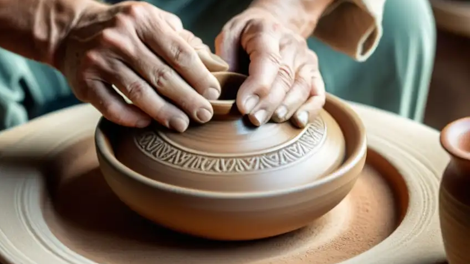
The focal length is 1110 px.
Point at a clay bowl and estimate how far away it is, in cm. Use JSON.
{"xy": [234, 170], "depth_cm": 85.0}
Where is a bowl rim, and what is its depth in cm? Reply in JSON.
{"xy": [242, 195], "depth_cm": 82.2}
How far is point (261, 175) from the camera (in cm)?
85.0
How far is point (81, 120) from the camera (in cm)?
107.8
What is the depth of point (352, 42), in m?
1.150
